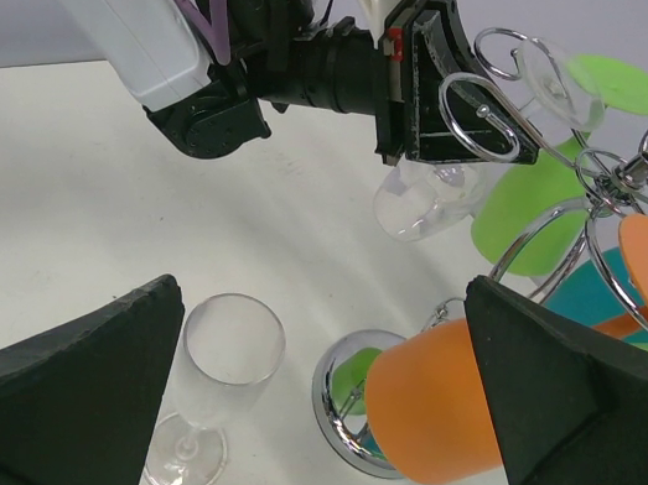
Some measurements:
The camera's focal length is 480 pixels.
Input: Find the distance between the surface at [171, 199] and the camera.
Options: 324.3 cm | 180.5 cm | 100.4 cm | 55.9 cm
Output: 55.9 cm
Input: Which is further off, the surface at [96, 124] or the surface at [511, 431]?
Options: the surface at [511, 431] | the surface at [96, 124]
Output: the surface at [96, 124]
Input: Can you measure the surface at [96, 124] to the surface at [110, 104]?
Options: 2.4 cm | 4.6 cm
Output: 4.6 cm
Input: camera distance: the surface at [622, 437] less than the surface at [110, 104]?
Options: No | Yes
Output: Yes
Input: Depth of the surface at [143, 408] from the viewer?
Options: 22.0 cm | 11.9 cm
Output: 11.9 cm
Input: What's the distance from my viewpoint to the surface at [283, 60]?
Options: 32.4 cm | 152.2 cm | 70.2 cm | 14.9 cm
Output: 32.4 cm
Input: Now find how far the surface at [283, 60] is from the surface at [143, 408].
Options: 26.3 cm | 14.6 cm
Output: 26.3 cm
Input: So how far is the surface at [511, 431] from the surface at [171, 199]?
Options: 70.7 cm | 99.0 cm | 50.5 cm | 36.0 cm
Output: 50.5 cm
